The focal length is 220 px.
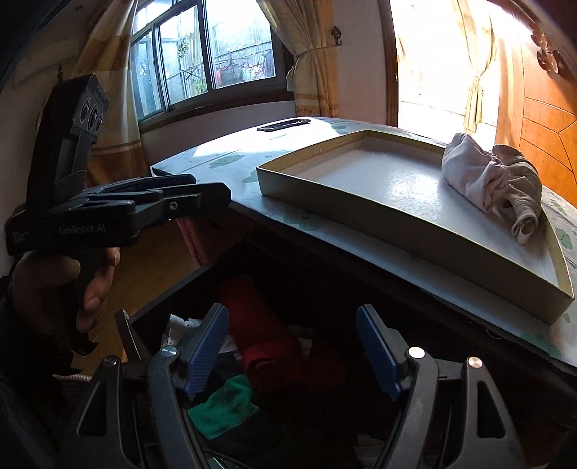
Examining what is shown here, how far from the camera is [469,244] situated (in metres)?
0.104

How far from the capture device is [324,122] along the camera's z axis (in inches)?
22.64

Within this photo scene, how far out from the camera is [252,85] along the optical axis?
3.561 feet

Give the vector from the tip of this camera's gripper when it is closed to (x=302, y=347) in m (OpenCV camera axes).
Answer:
(0.010, 0.063, 0.081)

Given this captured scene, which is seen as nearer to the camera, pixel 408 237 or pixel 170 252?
pixel 408 237

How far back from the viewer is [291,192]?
0.198m

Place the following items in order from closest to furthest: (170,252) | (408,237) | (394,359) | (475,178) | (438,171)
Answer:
(394,359) → (408,237) → (475,178) → (438,171) → (170,252)

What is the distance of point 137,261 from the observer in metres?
1.321

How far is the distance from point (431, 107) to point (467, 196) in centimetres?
273.6

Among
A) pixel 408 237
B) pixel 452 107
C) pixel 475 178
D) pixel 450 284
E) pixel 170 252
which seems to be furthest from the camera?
pixel 452 107

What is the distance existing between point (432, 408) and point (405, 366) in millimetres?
23

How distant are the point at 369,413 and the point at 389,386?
142 mm

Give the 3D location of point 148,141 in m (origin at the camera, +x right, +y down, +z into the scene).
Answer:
(-1.319, -0.989, 1.553)

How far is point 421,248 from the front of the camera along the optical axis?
13.3cm

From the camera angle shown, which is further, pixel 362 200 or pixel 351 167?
pixel 351 167

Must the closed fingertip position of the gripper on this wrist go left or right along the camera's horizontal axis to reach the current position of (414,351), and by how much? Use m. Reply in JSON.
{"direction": "right", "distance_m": 0.047}

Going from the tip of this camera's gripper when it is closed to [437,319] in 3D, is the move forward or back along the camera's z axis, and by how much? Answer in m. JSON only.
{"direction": "back", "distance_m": 0.024}

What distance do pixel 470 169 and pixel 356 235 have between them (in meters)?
0.176

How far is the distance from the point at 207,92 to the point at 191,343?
5.597ft

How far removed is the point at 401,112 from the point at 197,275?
2791 mm

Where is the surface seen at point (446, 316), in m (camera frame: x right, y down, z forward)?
(0.091, 0.040, 0.103)

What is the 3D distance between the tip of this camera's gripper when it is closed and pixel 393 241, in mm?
86

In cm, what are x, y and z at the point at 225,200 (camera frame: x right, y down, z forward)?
(-4.7, -3.5, 15.0)

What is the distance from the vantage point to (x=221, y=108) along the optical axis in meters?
1.188

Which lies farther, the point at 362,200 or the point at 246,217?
the point at 246,217

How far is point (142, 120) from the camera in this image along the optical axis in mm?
1499

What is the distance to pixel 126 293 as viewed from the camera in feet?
3.614
